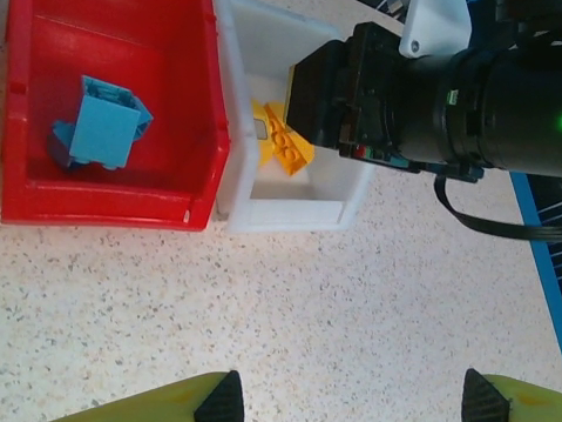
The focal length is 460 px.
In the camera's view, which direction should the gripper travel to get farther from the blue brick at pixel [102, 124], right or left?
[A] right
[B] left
A
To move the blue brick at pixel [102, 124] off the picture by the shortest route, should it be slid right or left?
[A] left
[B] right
A
